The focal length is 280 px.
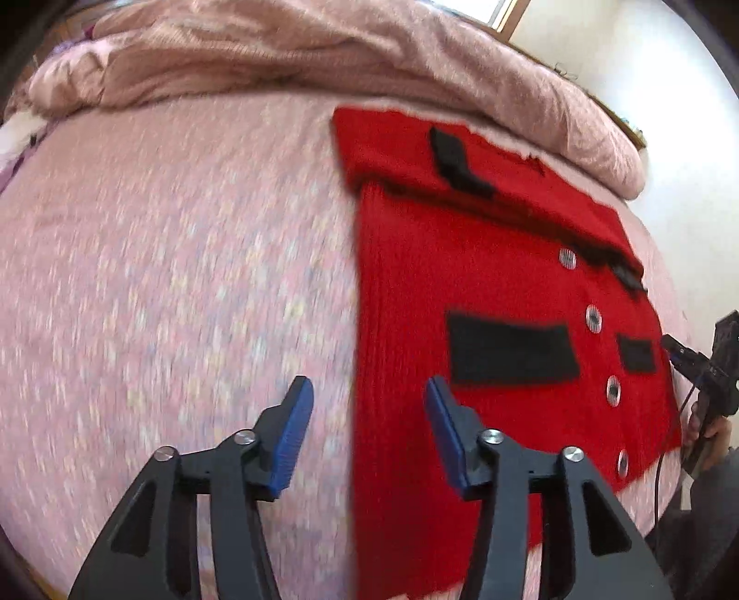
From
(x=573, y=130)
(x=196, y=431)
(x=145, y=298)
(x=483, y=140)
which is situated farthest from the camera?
(x=573, y=130)

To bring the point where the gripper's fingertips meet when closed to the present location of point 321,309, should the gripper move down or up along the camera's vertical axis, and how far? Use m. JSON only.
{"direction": "up", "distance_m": 0.035}

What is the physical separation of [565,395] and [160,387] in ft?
0.78

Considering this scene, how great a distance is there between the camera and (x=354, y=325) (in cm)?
15.0

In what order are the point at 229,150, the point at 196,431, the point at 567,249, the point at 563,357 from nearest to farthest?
the point at 196,431 → the point at 563,357 → the point at 229,150 → the point at 567,249

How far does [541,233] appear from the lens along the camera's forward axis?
0.24 m

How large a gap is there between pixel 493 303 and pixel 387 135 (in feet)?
0.61

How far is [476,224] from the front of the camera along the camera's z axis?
0.21 metres

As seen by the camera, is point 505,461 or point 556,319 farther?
point 556,319

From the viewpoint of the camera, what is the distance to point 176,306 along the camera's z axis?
127 millimetres

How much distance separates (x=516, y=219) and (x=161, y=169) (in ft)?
1.07

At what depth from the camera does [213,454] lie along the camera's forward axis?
0.223ft

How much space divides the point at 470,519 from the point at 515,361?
0.311 ft

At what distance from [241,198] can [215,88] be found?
0.26 m

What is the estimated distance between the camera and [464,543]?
0.10 metres

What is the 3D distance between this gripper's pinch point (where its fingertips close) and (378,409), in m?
0.01

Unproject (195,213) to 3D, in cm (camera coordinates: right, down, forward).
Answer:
(-12.1, -6.7, 16.1)

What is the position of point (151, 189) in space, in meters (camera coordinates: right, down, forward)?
(-0.177, -0.097, 0.164)

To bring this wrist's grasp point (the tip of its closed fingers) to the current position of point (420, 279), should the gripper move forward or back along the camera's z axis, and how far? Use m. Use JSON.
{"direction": "forward", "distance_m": 0.034}

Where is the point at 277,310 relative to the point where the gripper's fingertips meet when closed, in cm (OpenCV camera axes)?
(-4.8, -3.4, 1.2)

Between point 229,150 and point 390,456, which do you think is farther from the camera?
point 229,150

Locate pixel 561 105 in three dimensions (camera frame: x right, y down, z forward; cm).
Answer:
(36.5, -39.0, 33.7)

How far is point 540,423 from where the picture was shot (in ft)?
0.45

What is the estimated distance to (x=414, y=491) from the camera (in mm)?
108

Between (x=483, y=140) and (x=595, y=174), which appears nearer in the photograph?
(x=483, y=140)

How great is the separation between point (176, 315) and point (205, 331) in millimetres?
21

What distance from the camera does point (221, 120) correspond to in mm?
227
